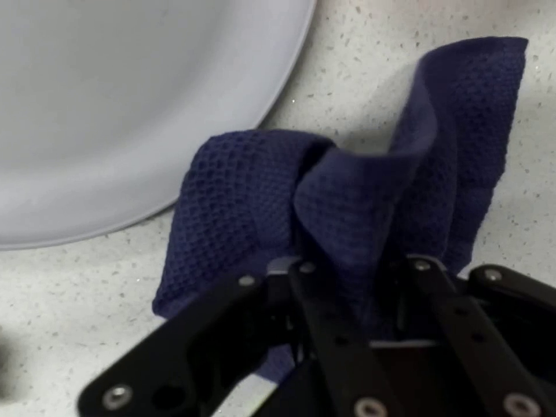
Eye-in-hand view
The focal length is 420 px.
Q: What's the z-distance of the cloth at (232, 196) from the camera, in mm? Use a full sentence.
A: The camera is separated from the cloth at (232, 196) by 153 mm.
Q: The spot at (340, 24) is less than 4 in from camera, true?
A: No.
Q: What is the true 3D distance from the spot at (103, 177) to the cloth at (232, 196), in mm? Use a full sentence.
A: Going straight from the spot at (103, 177) to the cloth at (232, 196) covers 74 mm.
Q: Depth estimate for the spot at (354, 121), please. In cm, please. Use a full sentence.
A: The depth of the spot at (354, 121) is 21.7 cm.
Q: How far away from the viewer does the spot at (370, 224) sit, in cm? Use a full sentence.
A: The distance from the camera to the spot at (370, 224) is 12.5 cm.
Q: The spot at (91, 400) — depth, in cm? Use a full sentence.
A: Relative to the camera, the spot at (91, 400) sits at a depth of 8.0 cm.
